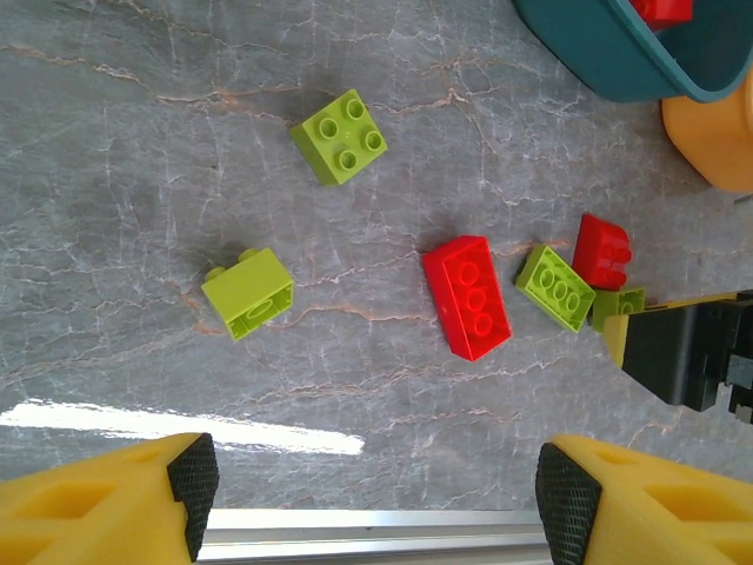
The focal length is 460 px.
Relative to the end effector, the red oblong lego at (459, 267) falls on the right.
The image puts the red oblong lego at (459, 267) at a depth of 25 centimeters.
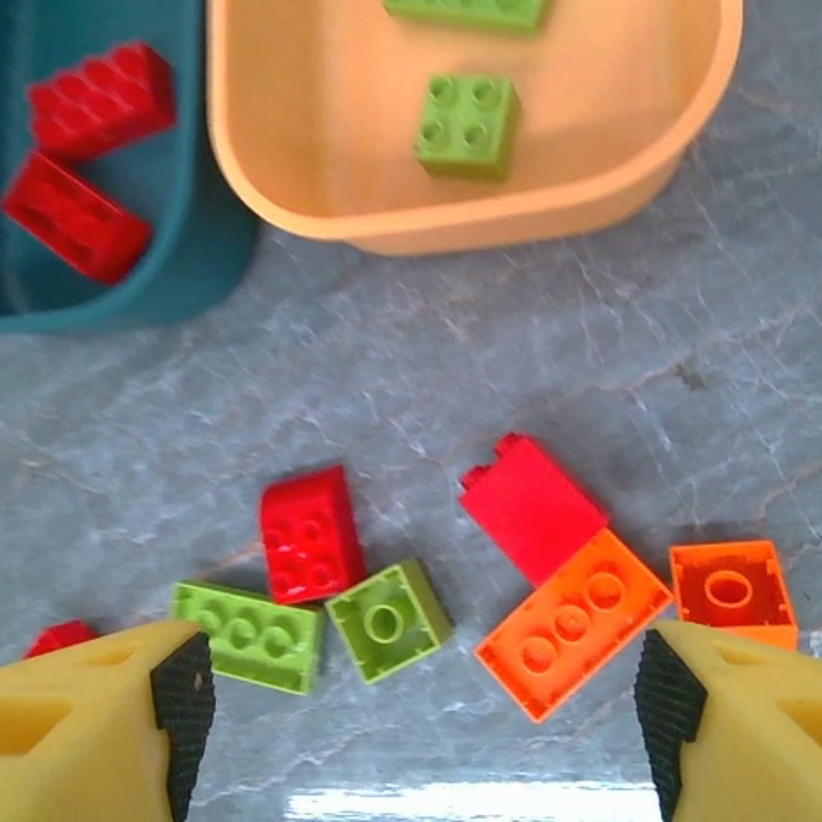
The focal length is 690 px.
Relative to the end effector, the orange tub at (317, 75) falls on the left.
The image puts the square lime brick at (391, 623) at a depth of 25 centimeters.
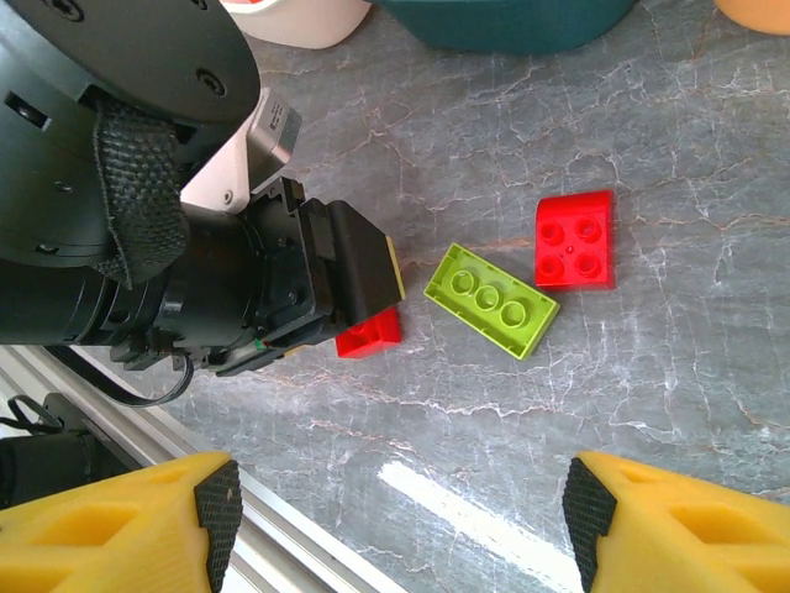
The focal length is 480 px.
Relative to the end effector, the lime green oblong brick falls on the right.
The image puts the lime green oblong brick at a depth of 24 centimeters.
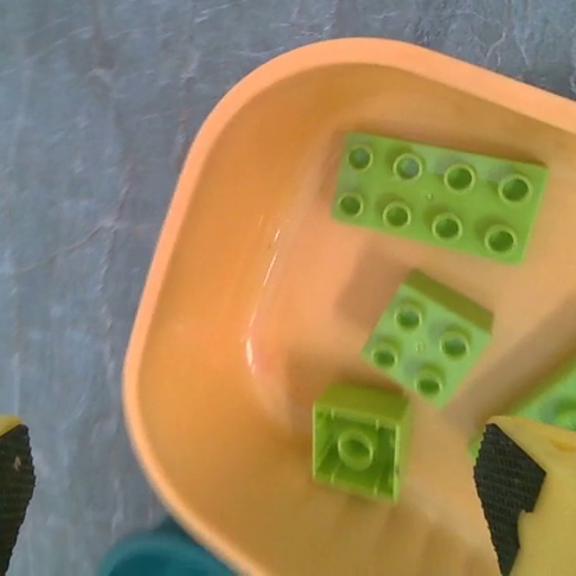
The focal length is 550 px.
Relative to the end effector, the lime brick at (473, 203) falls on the right.
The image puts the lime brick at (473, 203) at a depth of 17 centimeters.
